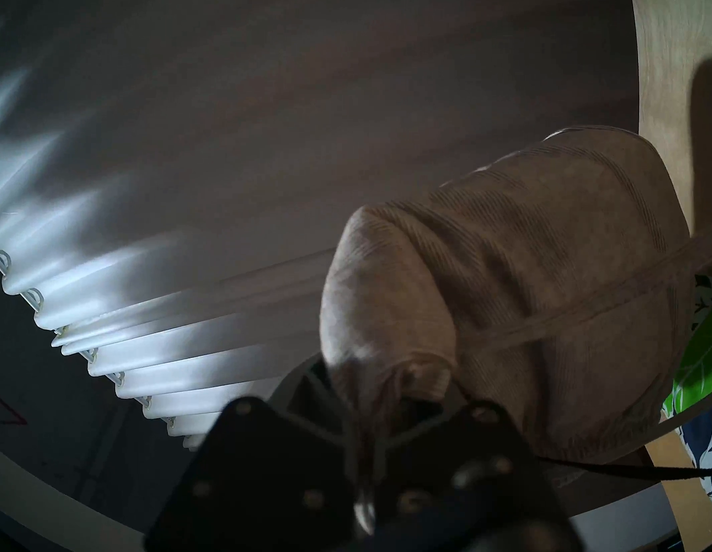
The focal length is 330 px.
Query: At what distance from the camera does the spot at pixel <106, 447> appear? In feet, please.
Result: 8.6
Query: How far into the scene is the spot at pixel <99, 312>, counting from the camera? In feet, please.
Result: 4.2
Query: Tell me the distance between the camera and the spot at pixel <237, 353>. In feet, please.
Result: 4.6
Query: quick q: the spot at pixel <81, 382> farther from cam than the spot at pixel <196, 217>? (Y/N)
Result: Y.
Query: The spot at pixel <425, 16> closer than the spot at pixel <309, 470>? (Y/N)
Result: N.
Query: How far do you reckon the spot at pixel <106, 447> is from the spot at pixel <81, 382>? In feet, please.
Result: 2.1
